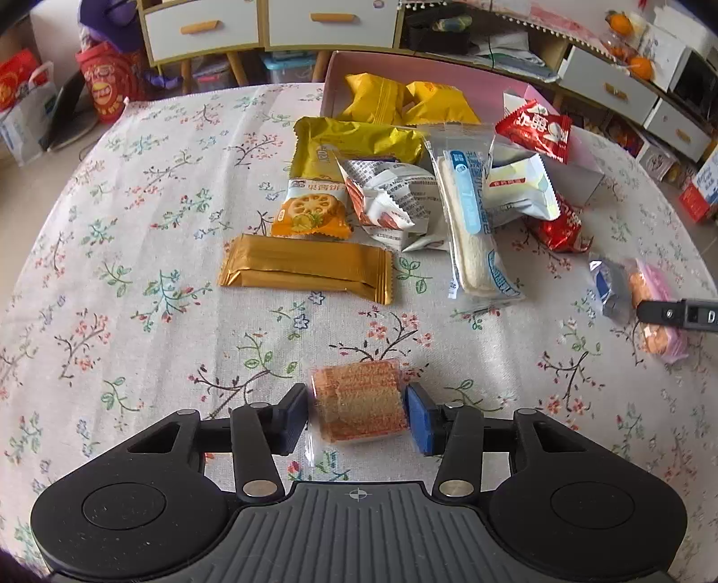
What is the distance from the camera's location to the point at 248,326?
0.182 metres

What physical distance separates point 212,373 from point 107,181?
243 mm

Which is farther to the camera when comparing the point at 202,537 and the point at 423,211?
the point at 423,211

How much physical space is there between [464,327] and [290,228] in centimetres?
12.2

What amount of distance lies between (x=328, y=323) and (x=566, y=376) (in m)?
0.149

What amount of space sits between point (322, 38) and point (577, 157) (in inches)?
33.56

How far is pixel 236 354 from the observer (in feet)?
0.570

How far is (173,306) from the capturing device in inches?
7.28

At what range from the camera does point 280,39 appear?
2.347ft

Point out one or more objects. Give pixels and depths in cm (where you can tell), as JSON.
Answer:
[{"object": "pink box", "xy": [334, 67], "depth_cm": 28.5}, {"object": "orange lotus-root bag", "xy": [312, 209], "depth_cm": 20.8}, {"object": "flat gold foil bar", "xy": [305, 267], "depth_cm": 19.2}, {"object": "clear-wrapped orange wafer pack", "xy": [358, 406]}, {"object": "long soft cake", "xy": [476, 215], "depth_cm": 17.3}, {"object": "floral cloth", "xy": [134, 252], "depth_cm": 20.3}]

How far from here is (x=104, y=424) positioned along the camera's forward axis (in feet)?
0.471

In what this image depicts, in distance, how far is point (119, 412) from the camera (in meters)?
0.149

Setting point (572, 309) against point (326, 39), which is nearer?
point (572, 309)

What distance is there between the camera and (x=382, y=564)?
1.63 inches

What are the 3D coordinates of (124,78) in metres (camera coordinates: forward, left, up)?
(0.741, 0.834, 0.823)

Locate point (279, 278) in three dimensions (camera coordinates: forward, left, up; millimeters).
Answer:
(190, 46, 18)

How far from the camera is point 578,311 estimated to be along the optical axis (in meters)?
0.201

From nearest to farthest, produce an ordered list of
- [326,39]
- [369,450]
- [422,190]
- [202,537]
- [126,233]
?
[202,537]
[369,450]
[422,190]
[126,233]
[326,39]
